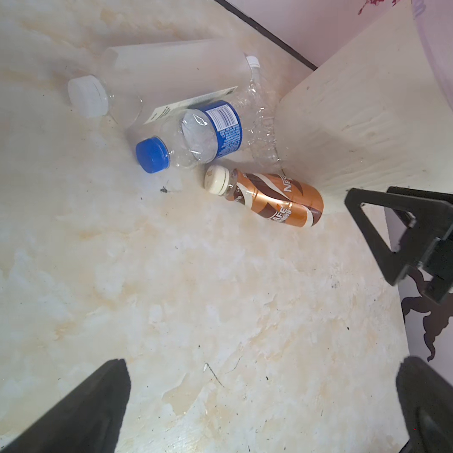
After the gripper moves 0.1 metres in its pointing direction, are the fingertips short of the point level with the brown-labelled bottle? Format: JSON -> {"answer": true}
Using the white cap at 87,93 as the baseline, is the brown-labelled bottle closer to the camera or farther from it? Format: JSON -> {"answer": "farther"}
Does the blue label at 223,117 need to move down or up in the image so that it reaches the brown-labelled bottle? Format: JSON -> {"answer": "down"}
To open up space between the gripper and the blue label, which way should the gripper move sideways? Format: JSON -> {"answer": "right"}
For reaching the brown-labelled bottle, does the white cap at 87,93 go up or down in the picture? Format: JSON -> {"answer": "down"}
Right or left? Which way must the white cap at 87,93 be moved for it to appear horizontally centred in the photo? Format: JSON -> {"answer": "right"}
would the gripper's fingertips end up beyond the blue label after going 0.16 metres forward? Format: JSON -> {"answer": false}
